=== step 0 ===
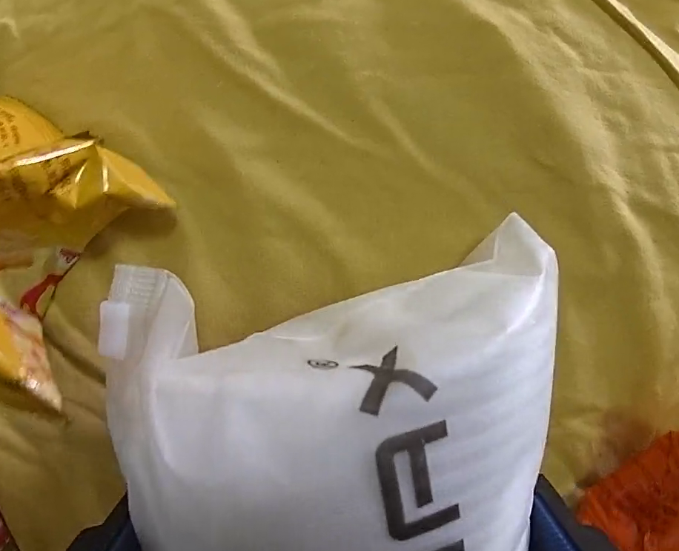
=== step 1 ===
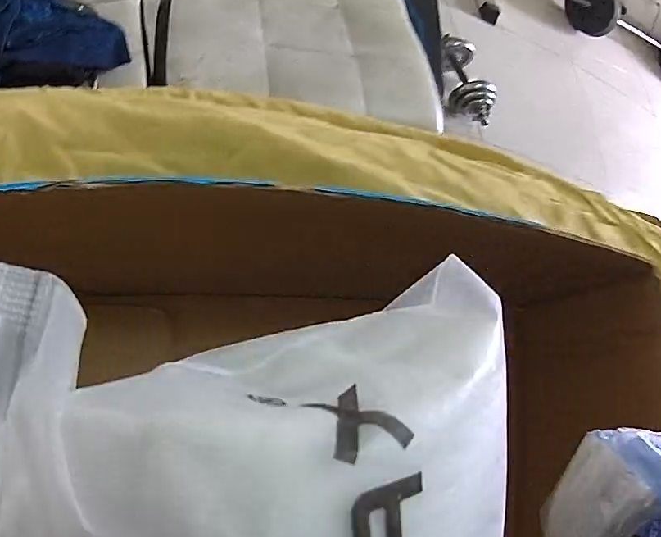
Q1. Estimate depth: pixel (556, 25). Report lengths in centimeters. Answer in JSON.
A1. {"value_cm": 184.5}

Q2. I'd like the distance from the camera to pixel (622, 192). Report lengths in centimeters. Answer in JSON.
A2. {"value_cm": 163.3}

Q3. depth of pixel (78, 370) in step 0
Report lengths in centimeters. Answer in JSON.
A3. {"value_cm": 10.5}

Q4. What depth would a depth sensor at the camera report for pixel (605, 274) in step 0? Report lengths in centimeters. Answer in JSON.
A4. {"value_cm": 10.6}

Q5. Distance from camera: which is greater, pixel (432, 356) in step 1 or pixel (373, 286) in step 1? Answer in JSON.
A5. {"value": "pixel (373, 286) in step 1"}

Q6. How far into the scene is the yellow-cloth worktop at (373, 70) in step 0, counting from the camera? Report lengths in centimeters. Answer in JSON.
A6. {"value_cm": 10.4}

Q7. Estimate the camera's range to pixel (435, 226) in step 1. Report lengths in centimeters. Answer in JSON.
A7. {"value_cm": 17.1}

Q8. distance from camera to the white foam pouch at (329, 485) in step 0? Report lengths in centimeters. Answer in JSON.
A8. {"value_cm": 6.4}

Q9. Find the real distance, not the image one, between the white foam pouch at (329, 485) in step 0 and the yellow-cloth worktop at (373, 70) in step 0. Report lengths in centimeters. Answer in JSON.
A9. {"value_cm": 9.2}

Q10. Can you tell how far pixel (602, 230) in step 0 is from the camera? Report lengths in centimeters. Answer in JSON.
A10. {"value_cm": 10.6}

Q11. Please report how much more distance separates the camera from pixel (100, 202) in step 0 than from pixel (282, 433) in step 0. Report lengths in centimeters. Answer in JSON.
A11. {"value_cm": 3.2}

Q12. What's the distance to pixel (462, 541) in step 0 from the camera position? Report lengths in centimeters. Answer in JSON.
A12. {"value_cm": 6.8}

